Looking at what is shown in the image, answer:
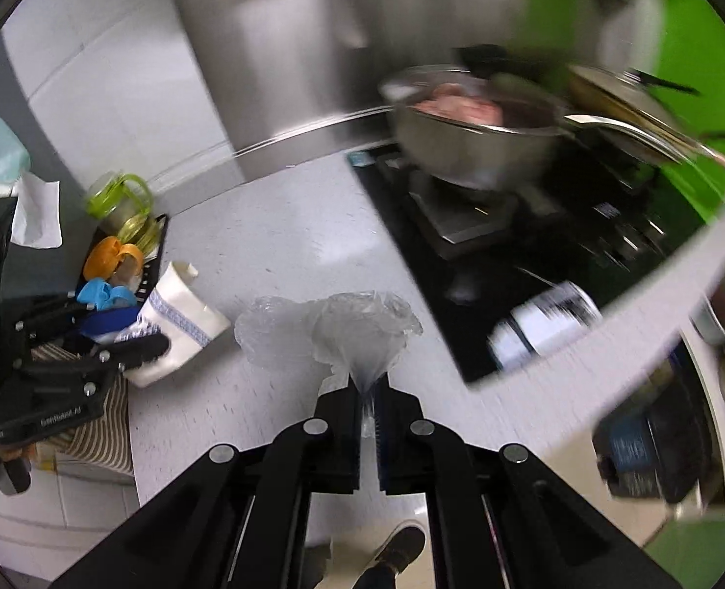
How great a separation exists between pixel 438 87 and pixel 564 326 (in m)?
0.362

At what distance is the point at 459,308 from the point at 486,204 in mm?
162

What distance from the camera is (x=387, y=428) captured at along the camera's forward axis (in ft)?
0.255

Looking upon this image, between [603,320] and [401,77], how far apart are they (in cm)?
39.6

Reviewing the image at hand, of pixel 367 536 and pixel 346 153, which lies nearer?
pixel 367 536

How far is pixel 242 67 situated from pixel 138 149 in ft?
0.712

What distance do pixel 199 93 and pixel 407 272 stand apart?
1.345ft

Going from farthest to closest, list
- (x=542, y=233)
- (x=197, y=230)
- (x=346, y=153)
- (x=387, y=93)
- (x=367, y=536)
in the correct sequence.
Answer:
(x=346, y=153) → (x=197, y=230) → (x=542, y=233) → (x=387, y=93) → (x=367, y=536)

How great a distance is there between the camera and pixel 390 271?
35.0cm

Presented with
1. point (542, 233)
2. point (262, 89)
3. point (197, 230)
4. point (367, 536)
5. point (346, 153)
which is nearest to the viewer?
point (367, 536)

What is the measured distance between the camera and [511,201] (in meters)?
0.369

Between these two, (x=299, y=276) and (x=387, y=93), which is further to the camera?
(x=299, y=276)

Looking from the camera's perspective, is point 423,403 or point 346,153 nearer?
point 423,403

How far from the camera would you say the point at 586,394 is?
0.240 m

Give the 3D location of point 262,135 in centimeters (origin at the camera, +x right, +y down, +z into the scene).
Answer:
(-16.9, -26.6, 43.7)

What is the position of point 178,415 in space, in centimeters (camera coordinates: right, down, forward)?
(-21.4, 14.1, 28.3)

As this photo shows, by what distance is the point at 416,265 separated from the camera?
1.125 ft

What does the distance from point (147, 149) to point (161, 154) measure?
0.093 feet

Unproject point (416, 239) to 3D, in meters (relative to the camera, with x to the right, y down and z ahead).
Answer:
(0.066, -0.068, 0.362)

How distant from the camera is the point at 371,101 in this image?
447 millimetres

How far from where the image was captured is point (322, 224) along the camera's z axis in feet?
1.325

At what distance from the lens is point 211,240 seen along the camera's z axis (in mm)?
424

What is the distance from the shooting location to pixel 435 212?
0.374 m
